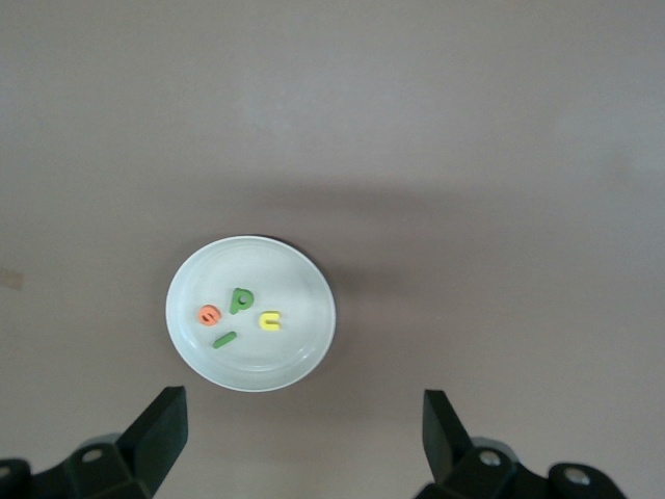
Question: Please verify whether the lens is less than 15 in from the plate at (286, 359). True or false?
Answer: False

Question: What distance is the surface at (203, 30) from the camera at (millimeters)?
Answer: That's 422 mm.

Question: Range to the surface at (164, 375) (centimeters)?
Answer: Roughly 52 cm.

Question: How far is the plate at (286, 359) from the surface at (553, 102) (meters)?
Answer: Somewhere around 0.43 m.

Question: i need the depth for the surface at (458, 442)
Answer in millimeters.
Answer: Estimated at 114 mm.

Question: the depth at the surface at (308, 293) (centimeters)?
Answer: It's roughly 49 cm from the lens.

